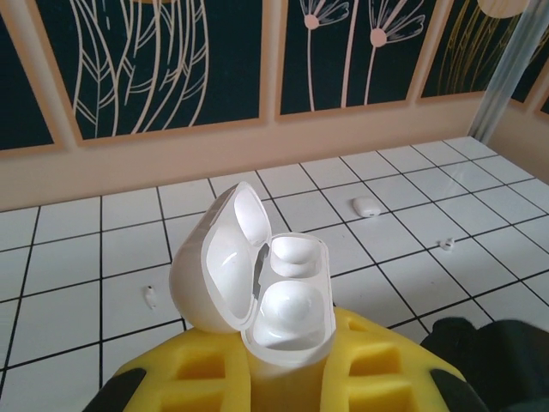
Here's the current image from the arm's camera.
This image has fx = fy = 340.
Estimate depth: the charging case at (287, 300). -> 8.4 cm
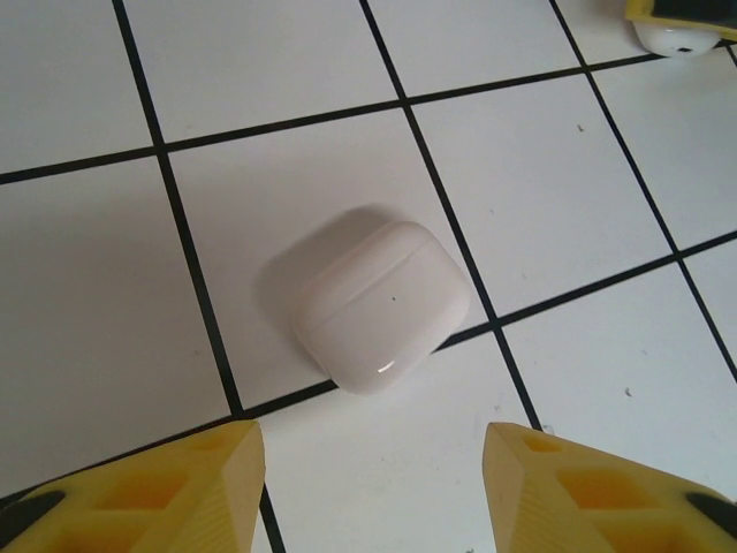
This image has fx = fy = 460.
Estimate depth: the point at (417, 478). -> 15.6 cm
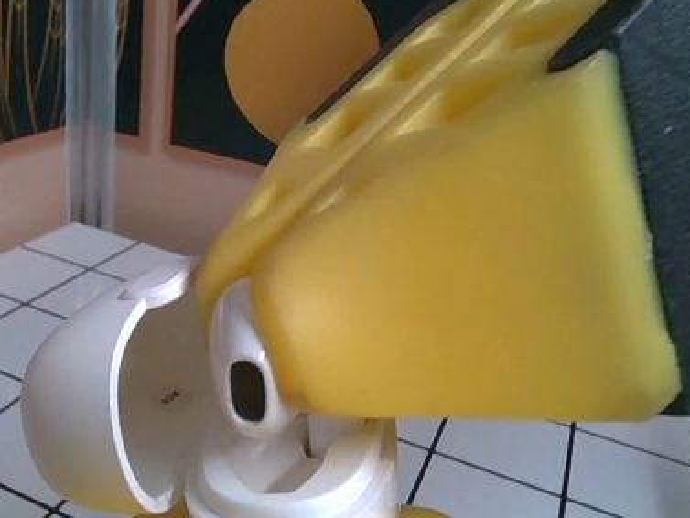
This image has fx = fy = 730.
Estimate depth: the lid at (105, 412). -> 6.6 cm
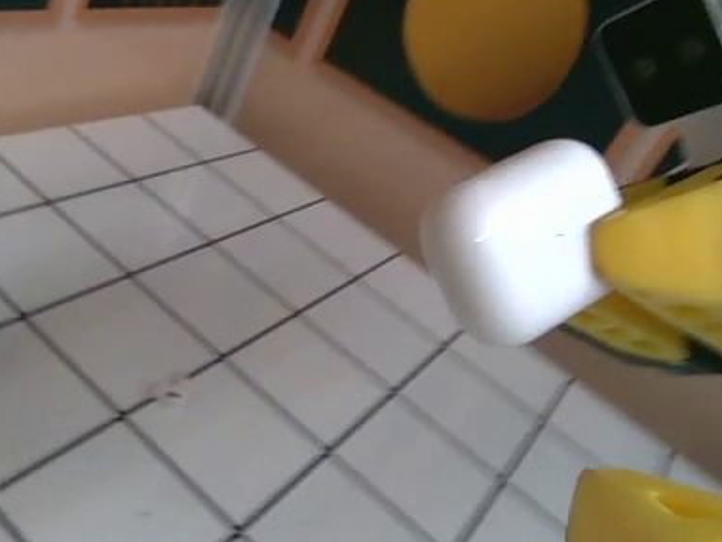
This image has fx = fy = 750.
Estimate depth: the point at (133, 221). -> 62.0 cm
